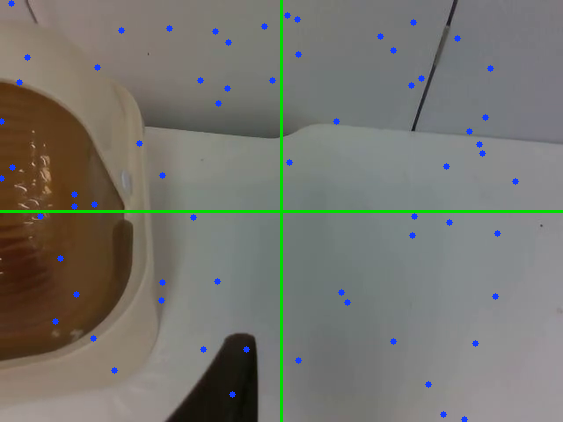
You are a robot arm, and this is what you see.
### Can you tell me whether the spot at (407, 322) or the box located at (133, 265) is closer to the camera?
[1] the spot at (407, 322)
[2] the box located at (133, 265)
[2]

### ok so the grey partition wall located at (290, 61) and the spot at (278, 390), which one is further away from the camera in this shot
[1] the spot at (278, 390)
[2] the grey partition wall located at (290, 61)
[2]

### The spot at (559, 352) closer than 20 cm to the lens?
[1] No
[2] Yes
[1]

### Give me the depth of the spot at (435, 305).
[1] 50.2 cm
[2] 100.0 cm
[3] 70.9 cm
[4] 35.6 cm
[1]

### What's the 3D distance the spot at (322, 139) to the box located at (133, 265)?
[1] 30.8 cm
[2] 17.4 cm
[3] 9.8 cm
[1]

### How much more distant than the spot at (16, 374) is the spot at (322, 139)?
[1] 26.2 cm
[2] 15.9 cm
[1]

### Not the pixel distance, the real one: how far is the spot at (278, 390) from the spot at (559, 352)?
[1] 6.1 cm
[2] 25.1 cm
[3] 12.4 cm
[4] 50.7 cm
[2]

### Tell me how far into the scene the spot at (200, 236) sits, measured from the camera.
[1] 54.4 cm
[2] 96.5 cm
[1]

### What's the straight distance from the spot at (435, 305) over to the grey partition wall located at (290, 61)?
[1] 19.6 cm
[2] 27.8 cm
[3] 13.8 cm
[2]

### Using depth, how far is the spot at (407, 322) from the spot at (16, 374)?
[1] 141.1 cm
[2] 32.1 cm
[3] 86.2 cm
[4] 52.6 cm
[2]

